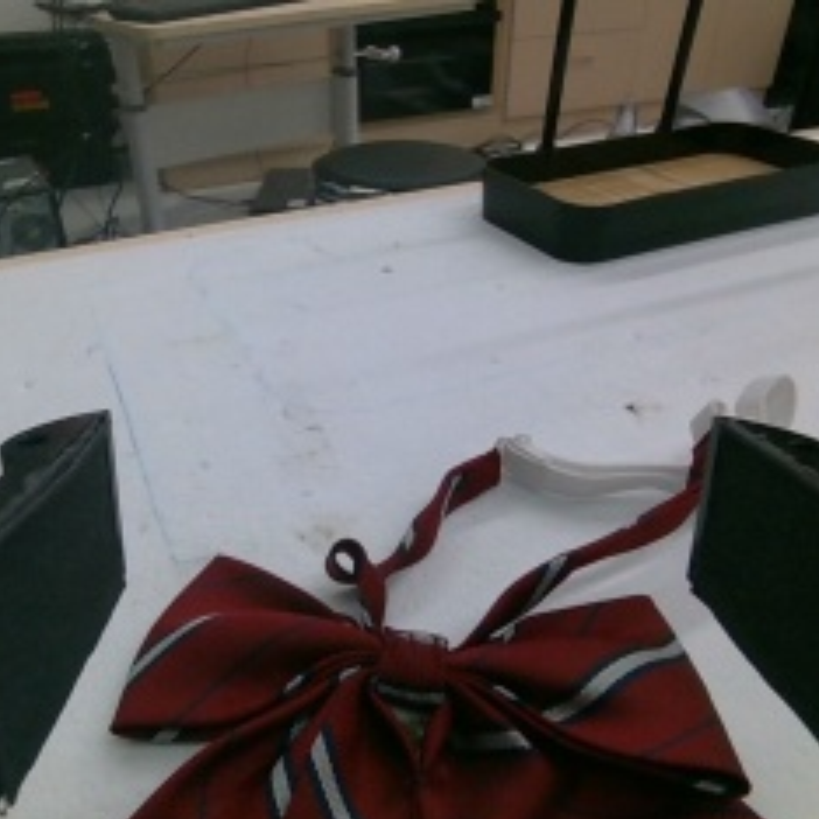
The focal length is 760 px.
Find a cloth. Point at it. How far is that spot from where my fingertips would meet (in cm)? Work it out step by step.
Where the fingertips would meet: at (397, 470), depth ≈ 11.4 cm
Cloth: at (540, 729), depth ≈ 15.3 cm
Ahead = object depth - fingertip depth = 15.3 - 11.4 = 3.9 cm
Right of the fingertips ≈ 3.2 cm
Down from the fingertips ≈ 5.5 cm
Straight-line distance = √(ahead² + right² + down²) = √(3.9² + 3.2² + 5.5²) = 7.5 cm
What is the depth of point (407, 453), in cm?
25.7
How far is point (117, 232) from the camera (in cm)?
216.9
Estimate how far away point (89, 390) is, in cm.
29.9
